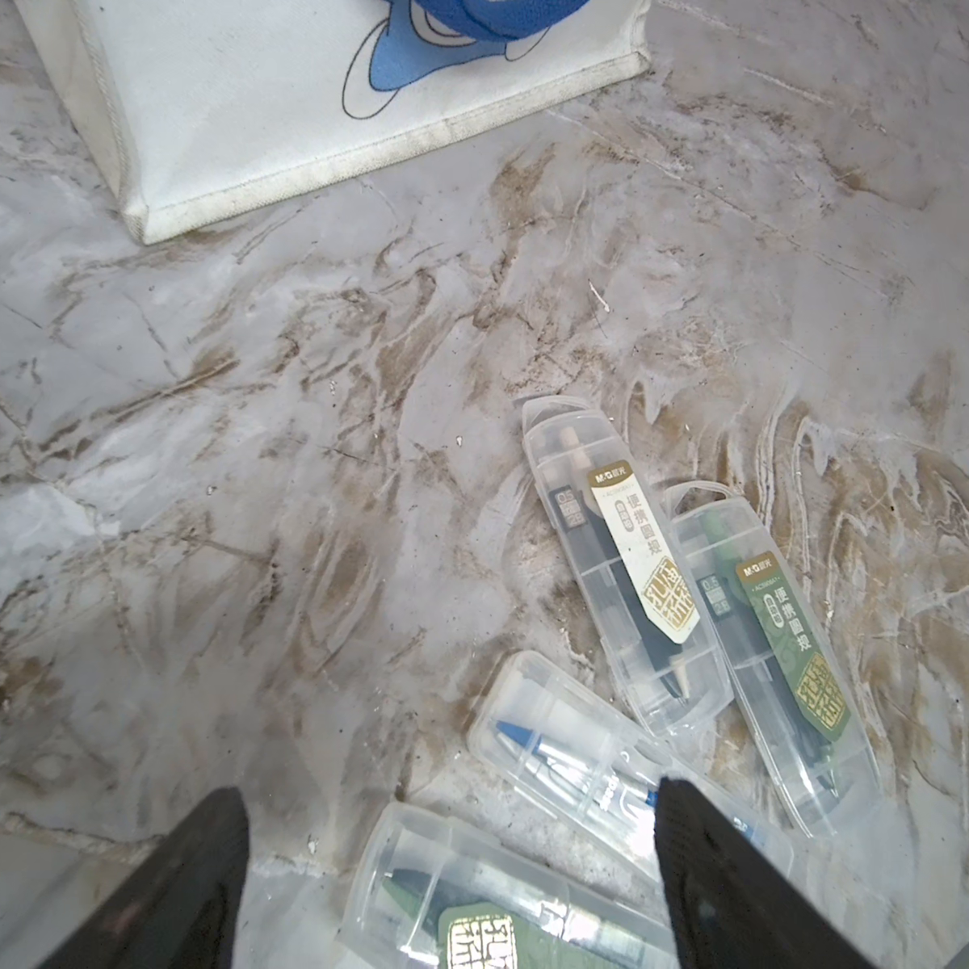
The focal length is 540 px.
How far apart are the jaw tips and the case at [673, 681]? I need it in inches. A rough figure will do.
6 inches
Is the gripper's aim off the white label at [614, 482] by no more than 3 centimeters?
No
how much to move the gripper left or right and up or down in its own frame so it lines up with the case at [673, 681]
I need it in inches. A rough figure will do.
3 inches to the right, 3 inches down
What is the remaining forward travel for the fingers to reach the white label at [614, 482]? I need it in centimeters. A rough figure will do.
15 centimeters
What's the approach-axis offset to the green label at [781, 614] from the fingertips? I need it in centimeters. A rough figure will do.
12 centimeters
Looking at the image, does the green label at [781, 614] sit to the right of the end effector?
Yes
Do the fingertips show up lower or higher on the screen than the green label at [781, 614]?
Lower
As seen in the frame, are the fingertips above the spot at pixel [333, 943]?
Yes
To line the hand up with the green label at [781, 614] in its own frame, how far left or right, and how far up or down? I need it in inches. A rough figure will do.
5 inches to the right, 2 inches down
